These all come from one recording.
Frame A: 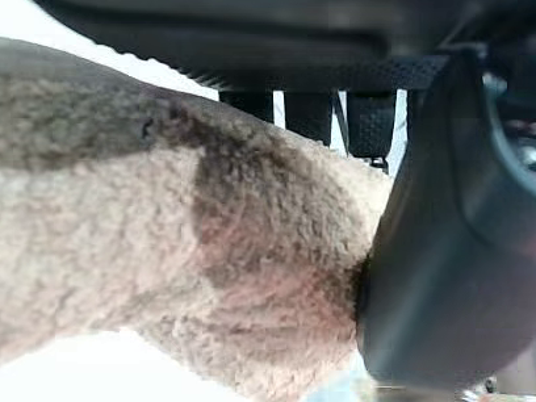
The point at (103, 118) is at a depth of three inches.
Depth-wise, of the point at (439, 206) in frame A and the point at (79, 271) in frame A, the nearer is the point at (439, 206) in frame A.
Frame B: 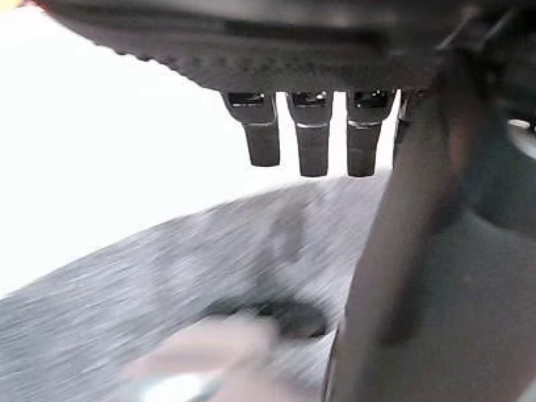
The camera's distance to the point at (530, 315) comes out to two inches.
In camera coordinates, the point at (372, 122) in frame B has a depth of six inches.
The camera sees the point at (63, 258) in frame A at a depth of three inches.
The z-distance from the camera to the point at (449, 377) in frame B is three inches.
